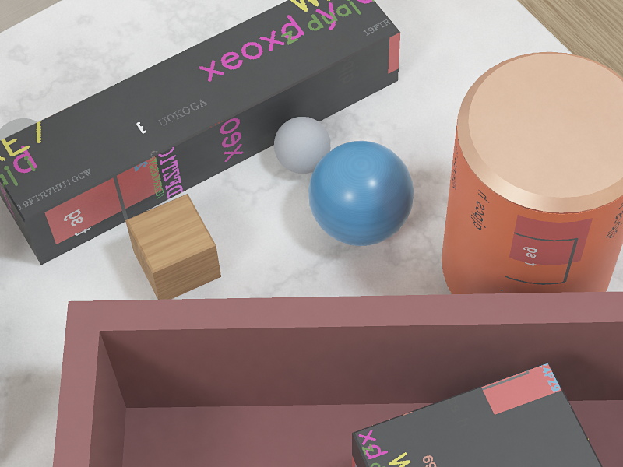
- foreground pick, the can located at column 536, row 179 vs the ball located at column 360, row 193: the can
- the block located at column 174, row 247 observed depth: 58.9 cm
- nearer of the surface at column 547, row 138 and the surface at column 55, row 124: the surface at column 547, row 138
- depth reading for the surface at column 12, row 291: 61.4 cm
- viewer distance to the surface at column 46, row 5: 107.9 cm
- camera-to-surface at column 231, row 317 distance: 52.0 cm
